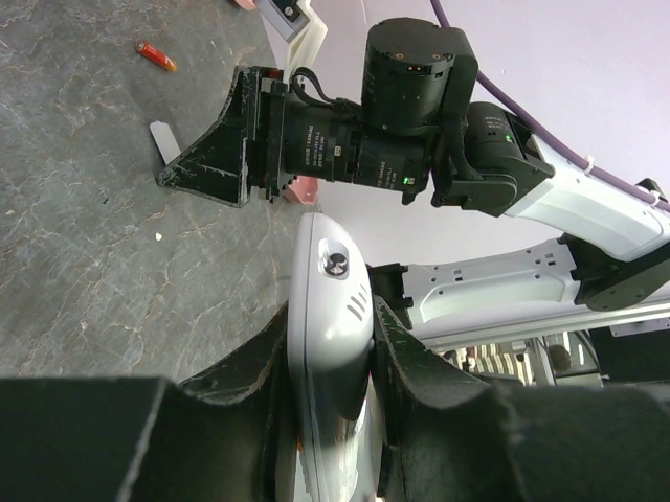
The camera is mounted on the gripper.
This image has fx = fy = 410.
How far does the camera sit from the spot at (451, 64) in cm? 24.8 cm
Estimate, in the real 3D scene, the distance from the spot at (550, 164) to the spot at (554, 131). Answer in cm. 47.0 cm
From the camera, how far is the spot at (440, 167) in cm? 30.6 cm
Which is closer to the camera if you compare the spot at (554, 131) and the spot at (319, 377)? the spot at (319, 377)
Check whether the distance from the camera to the spot at (577, 268) is below 70 cm. yep
